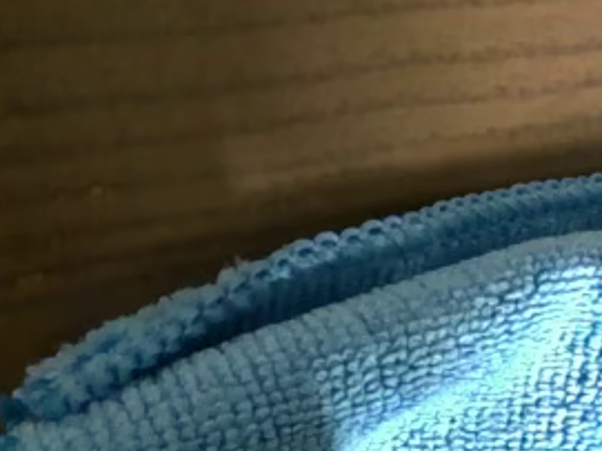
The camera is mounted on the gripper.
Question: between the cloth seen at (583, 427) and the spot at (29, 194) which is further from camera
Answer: the cloth seen at (583, 427)

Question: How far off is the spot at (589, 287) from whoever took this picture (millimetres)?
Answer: roughly 94 mm

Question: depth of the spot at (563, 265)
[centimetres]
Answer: roughly 9.2 cm

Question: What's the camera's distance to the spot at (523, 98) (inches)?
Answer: roughly 3.7 in

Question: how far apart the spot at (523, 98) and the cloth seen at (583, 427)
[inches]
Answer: roughly 1.8 in

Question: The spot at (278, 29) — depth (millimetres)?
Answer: roughly 76 mm

